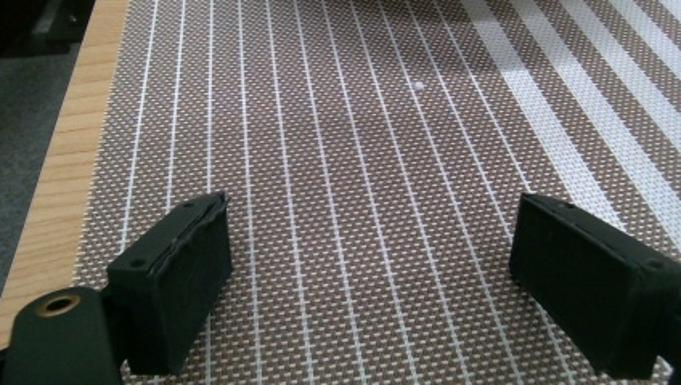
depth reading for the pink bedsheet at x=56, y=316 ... no pink bedsheet visible
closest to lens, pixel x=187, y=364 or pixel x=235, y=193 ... pixel x=187, y=364
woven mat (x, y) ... x=362, y=161
